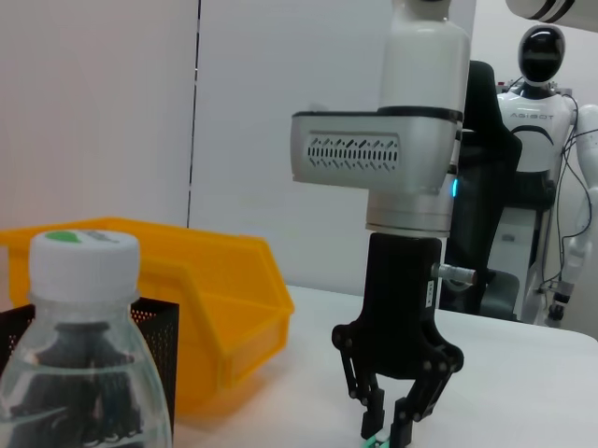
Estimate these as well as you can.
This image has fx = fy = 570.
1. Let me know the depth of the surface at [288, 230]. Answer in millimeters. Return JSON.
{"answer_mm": 855}
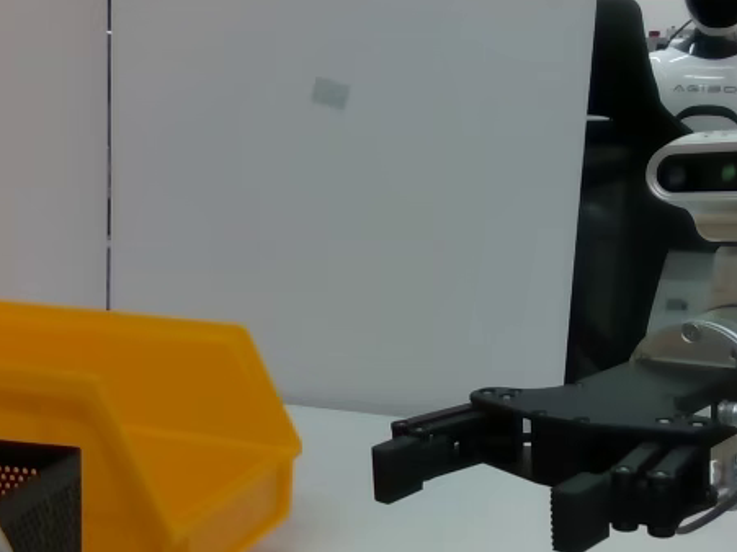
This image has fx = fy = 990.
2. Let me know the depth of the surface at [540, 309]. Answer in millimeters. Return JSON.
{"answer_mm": 797}
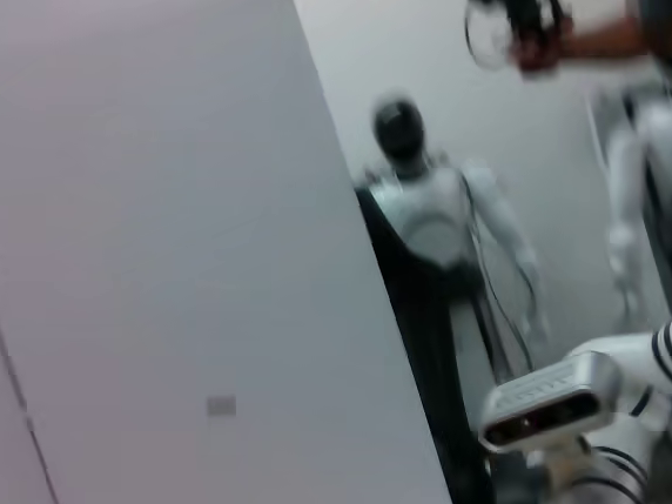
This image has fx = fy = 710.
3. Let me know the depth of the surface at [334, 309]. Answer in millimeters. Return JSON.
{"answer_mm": 737}
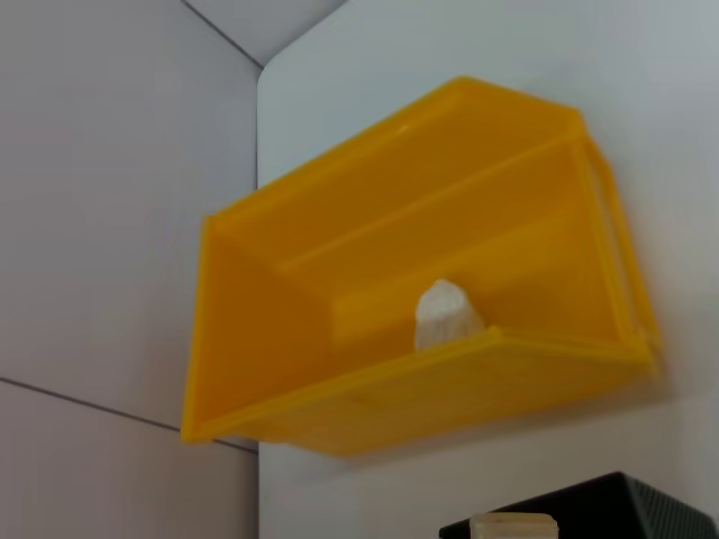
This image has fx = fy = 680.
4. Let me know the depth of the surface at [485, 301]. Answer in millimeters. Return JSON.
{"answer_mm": 404}
